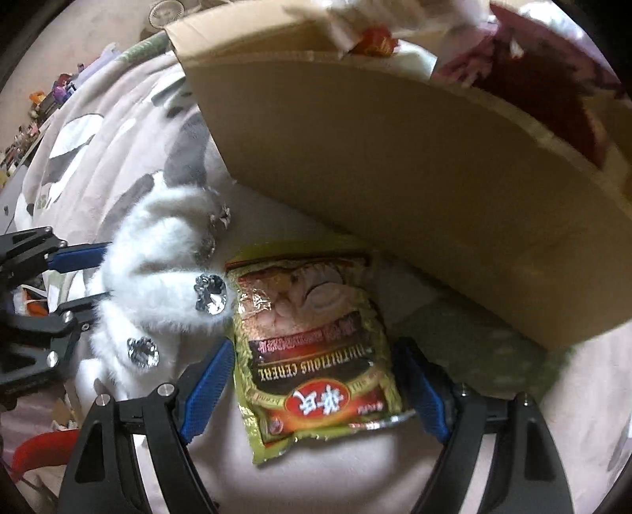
Under 70 mm from the camera, the point at (318,324)? (Y/N) Answer: N
The point at (252,127) — depth? No need to be exact. Answer: 86 mm
Roughly how far is the point at (260,280) from the point at (344,322) in the actual scene? No need to be exact. Answer: 45 mm
What is the depth value of the point at (260,280)? No need to be exact. Answer: 116 mm
how far away is the point at (364,274) from the camera in this shot
No need to be exact. Answer: 117 mm
Estimate how far from the lens the point at (235,134) is. No need to be exact. Answer: 98 mm
Compare the depth of the point at (344,322) and the point at (439,212). Which is farther? Answer: the point at (344,322)
Calculate the distance from the point at (364,274) to the point at (252,127). No need to be exact. Answer: 85 mm
